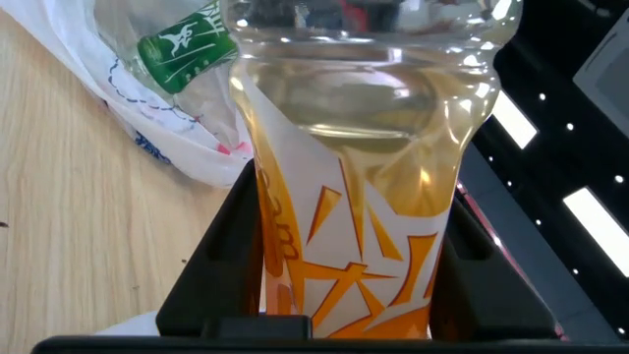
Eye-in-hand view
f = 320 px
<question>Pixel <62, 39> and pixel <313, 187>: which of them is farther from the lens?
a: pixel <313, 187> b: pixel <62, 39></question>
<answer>b</answer>
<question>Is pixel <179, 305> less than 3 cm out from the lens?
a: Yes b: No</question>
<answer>b</answer>
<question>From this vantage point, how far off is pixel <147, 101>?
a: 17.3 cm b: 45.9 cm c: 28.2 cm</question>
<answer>c</answer>
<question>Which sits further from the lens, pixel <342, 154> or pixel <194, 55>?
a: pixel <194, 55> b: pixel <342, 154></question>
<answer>a</answer>
